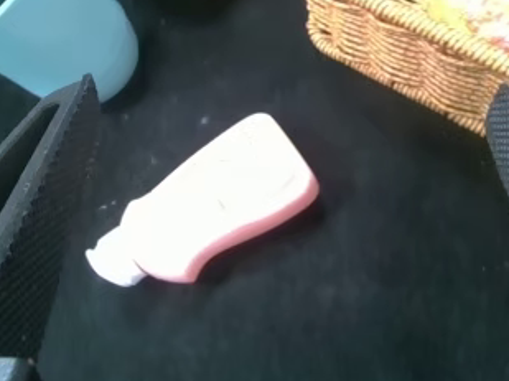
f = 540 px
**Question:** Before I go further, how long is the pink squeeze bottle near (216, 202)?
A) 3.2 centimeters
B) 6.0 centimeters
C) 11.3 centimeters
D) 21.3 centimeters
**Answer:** C

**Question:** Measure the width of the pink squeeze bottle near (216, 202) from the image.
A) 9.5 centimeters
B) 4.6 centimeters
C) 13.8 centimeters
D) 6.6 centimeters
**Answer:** B

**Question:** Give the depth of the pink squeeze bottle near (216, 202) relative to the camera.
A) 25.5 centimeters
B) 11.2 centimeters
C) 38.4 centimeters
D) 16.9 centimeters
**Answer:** A

